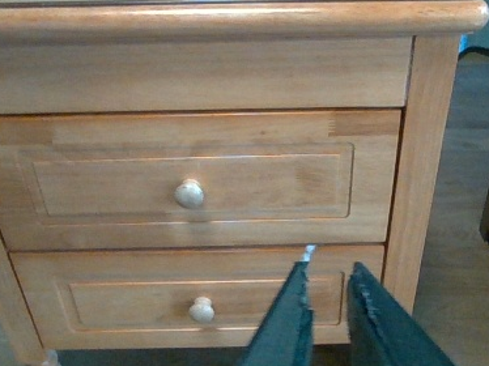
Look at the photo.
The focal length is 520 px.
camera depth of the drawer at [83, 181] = 47 cm
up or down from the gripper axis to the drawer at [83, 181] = Down
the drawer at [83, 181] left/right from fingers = Left: 18 cm
